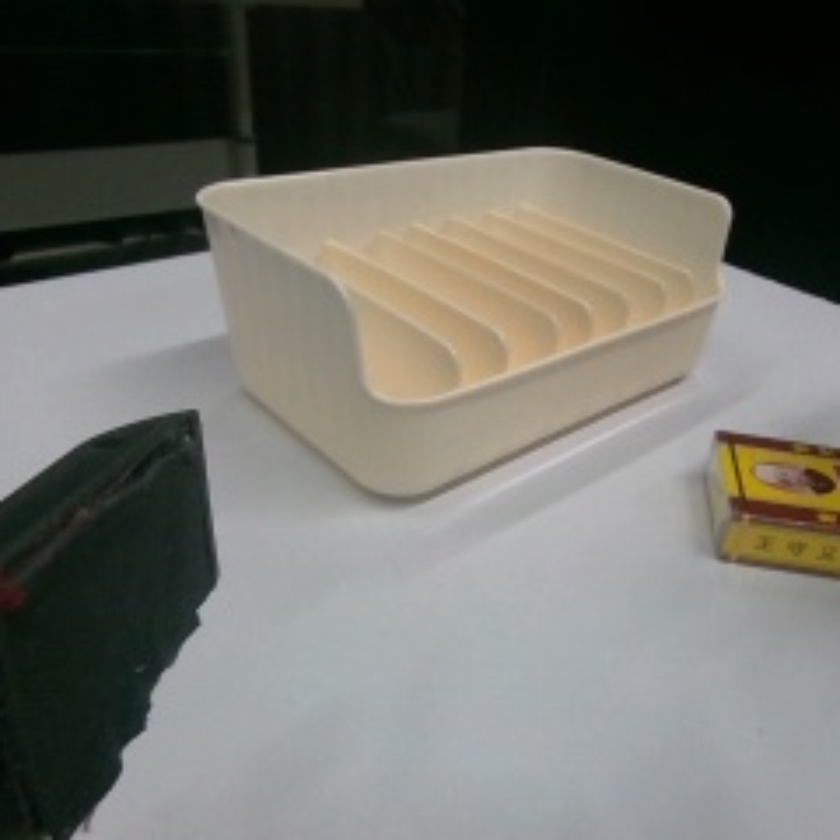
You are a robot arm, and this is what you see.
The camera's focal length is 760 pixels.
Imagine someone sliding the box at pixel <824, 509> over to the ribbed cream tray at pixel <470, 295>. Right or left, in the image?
left
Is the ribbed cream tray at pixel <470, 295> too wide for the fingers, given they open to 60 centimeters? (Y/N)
N
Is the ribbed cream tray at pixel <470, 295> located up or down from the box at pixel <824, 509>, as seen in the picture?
up
